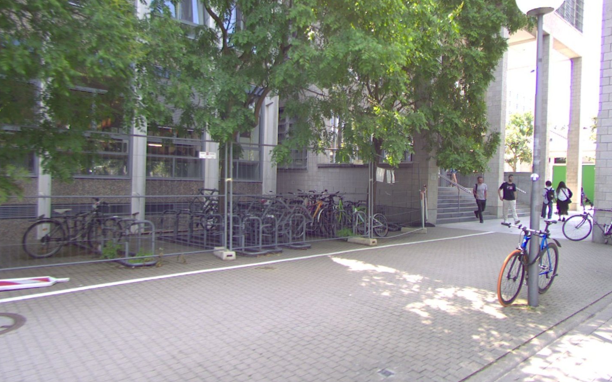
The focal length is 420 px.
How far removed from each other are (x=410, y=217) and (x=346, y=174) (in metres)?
3.43

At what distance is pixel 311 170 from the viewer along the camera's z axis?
18940mm

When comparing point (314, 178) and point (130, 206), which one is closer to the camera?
point (130, 206)

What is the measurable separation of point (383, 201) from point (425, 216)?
3.49 meters

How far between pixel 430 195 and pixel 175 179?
29.1 ft

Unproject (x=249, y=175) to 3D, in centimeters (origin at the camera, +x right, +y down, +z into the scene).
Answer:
(-230, -60, 1715)

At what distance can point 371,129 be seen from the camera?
7.38 m

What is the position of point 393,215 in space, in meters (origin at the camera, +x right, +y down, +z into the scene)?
(3.21, 0.87, 15.64)

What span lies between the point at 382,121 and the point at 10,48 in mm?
5553

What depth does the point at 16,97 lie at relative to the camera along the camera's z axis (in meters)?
5.52

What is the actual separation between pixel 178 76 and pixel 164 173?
27.8 feet

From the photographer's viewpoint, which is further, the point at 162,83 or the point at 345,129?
the point at 345,129

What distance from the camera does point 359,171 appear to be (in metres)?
16.8

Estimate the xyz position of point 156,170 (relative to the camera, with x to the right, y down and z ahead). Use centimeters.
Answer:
(-518, -69, 1450)

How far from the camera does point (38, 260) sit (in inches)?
267

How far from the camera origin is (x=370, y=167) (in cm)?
911

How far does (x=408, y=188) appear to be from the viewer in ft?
50.0

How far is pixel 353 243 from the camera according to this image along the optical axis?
9478 millimetres

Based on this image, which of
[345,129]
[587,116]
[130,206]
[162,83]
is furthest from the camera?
[587,116]

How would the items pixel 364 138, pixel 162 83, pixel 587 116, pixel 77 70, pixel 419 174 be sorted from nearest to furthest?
pixel 77 70 → pixel 162 83 → pixel 364 138 → pixel 419 174 → pixel 587 116

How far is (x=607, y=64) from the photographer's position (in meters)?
10.9

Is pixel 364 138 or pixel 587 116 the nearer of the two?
pixel 364 138

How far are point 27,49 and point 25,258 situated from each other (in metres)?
3.87
